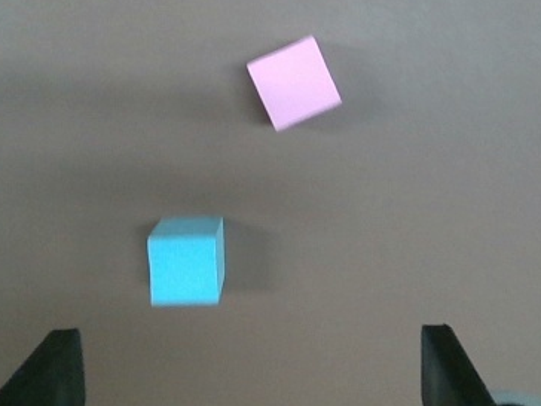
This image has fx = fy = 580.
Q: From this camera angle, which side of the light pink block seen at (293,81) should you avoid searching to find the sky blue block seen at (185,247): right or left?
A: right
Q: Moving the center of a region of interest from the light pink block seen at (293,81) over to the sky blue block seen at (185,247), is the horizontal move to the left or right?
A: left
